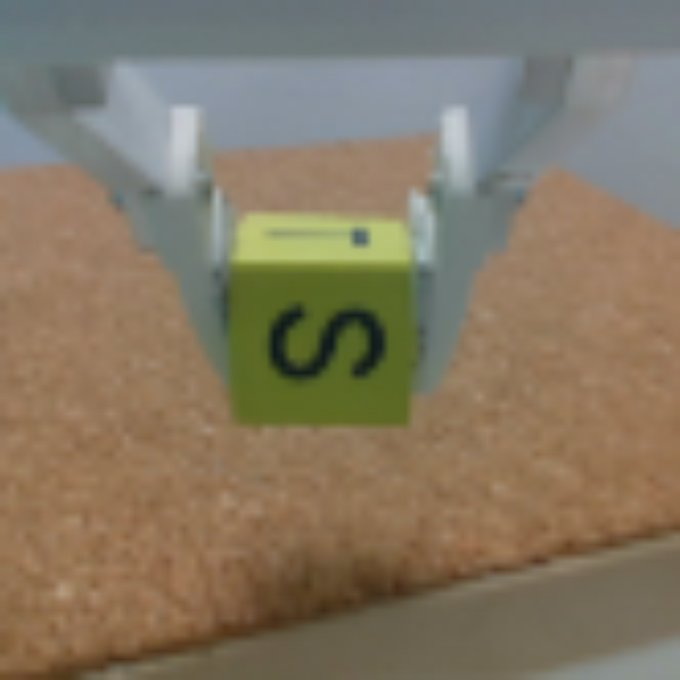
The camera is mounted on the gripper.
Tell me the distance from the viewpoint to the yellow block located at (323, 323). -> ~16.8 centimetres
Range to pixel (331, 602)? -> ~20.2 centimetres
Need to know the nearer one: pixel (667, 471) or pixel (315, 118). -> pixel (667, 471)
What's the distance from my viewpoint to pixel (405, 544)? -> ~21.8 centimetres
